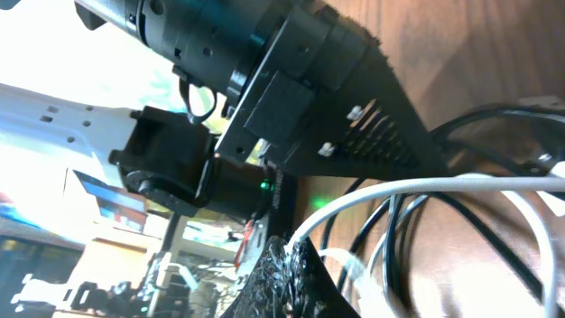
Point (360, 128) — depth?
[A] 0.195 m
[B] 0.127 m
B

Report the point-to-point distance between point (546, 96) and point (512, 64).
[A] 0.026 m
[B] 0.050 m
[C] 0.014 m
A

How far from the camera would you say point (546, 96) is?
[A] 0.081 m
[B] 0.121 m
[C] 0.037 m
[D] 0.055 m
B

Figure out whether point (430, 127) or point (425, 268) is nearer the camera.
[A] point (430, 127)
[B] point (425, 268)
B

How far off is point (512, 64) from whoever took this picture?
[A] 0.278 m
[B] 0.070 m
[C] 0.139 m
C

